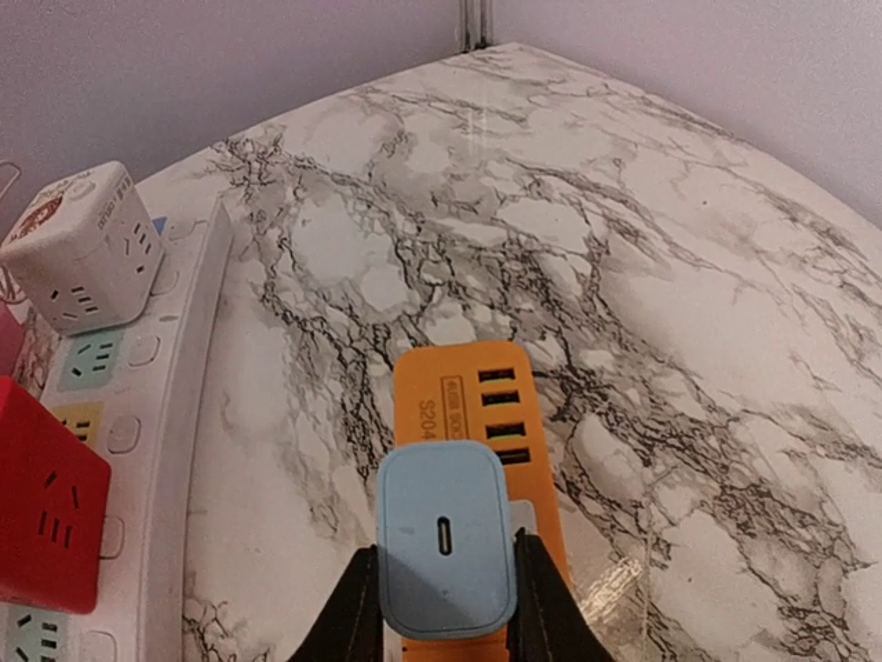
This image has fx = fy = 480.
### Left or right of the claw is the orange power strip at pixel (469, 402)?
right

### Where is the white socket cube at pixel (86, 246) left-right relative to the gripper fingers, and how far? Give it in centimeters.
13.9 to the left

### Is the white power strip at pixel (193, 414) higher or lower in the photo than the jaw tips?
higher

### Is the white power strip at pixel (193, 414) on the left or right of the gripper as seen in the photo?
left

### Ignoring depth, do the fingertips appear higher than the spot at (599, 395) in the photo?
no

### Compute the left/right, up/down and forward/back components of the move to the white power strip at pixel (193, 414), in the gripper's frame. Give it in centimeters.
10.2 to the left, 2.7 down and 8.9 forward

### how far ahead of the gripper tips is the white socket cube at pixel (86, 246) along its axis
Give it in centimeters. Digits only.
9.3

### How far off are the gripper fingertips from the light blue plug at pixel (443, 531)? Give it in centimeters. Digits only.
1.2

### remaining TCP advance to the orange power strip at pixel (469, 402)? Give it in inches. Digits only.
2.8

